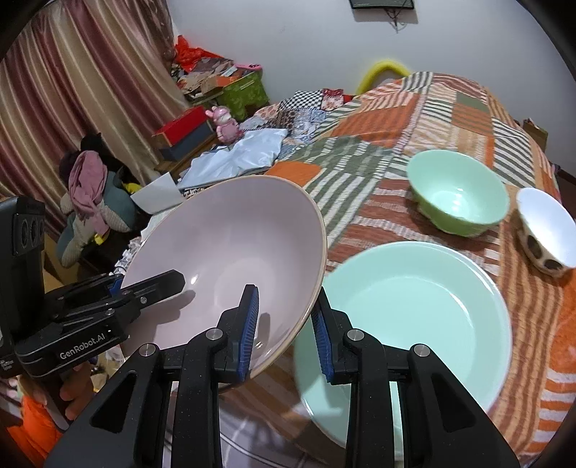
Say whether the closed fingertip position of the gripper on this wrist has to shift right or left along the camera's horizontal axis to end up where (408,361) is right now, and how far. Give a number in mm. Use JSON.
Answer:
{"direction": "right", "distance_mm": 43}

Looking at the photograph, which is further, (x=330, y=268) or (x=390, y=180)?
(x=390, y=180)

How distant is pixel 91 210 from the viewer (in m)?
0.817

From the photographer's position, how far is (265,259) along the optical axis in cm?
15.4

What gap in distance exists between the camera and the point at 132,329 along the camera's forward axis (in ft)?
0.397

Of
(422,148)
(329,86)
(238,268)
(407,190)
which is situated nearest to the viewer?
(238,268)

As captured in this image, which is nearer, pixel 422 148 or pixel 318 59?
pixel 422 148

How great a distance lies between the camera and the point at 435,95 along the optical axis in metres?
0.395

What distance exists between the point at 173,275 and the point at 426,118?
1.812 ft

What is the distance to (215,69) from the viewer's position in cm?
139.2

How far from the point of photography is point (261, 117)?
3.414 feet

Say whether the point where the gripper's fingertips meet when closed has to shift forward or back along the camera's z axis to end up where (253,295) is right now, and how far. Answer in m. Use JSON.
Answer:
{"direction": "back", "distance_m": 0.025}

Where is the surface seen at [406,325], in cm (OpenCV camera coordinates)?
(10.7, 7.4, 15.9)

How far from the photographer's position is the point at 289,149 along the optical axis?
2.417 feet

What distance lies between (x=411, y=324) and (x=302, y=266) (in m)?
0.120

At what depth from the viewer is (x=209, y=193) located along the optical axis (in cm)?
16.4

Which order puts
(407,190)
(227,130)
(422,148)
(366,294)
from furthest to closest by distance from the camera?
(227,130) > (422,148) > (407,190) > (366,294)

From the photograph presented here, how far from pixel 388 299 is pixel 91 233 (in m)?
1.291

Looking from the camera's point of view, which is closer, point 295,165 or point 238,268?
point 238,268

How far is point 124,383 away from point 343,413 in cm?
14.5

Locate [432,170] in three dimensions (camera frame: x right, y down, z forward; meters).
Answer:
(0.207, -0.094, 0.244)

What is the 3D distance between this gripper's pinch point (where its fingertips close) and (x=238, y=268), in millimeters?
50

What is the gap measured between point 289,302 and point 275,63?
6.008 feet

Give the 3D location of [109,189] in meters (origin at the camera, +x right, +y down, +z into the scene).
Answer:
(-0.872, -0.252, 0.857)

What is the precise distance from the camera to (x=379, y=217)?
0.254 m

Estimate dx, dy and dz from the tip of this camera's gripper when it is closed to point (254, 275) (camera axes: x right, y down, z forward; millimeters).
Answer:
(-20, -11, 25)

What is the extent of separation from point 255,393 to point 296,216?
154 mm
